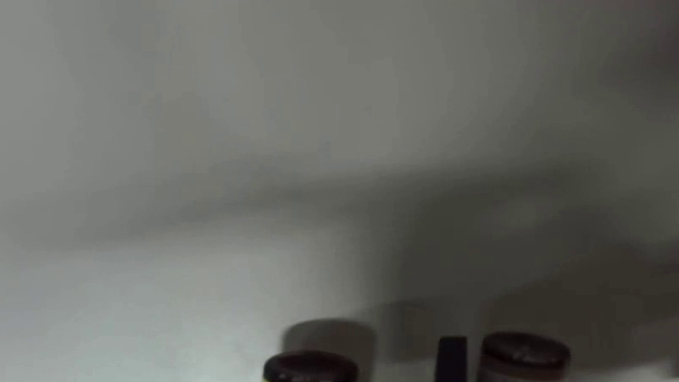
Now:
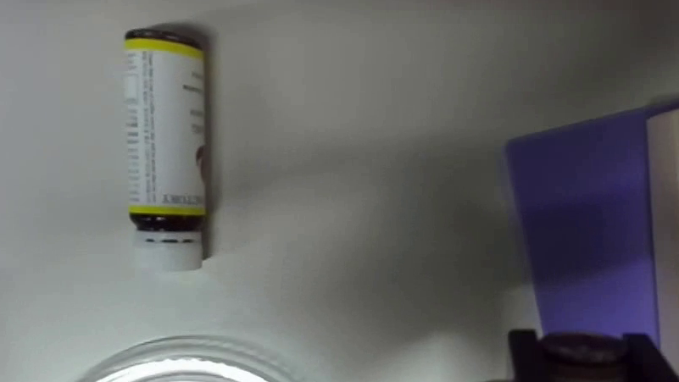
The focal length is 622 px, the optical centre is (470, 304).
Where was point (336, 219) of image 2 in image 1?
out of view
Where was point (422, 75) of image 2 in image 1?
[629, 381]
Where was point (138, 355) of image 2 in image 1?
out of view
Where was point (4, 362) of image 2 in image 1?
out of view
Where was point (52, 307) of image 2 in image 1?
out of view
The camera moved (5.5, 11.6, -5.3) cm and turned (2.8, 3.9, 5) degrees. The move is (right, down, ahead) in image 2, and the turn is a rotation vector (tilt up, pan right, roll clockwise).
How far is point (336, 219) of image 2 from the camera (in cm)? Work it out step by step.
Same point in image 1: out of view, so can't triangulate
Depth by eye: about 24.1 cm
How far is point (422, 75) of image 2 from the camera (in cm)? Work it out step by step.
Same point in image 1: (629, 381)
Lens distortion: small
Without the rotation = (629, 381) rotated by (-2.8, -3.9, -5) degrees = (593, 398)
Parallax in y = 398 - 75 = 323 px
Pixels from centre = 398 - 304 = 94 px
Depth = (focal length * move down - pixels from centre * move ahead) / parallax = (622 * 11.6 - 94 * (-5.3)) / 323 = (7215.2 - (-498.2)) / 323 = 7713.4 / 323 = 23.9 cm
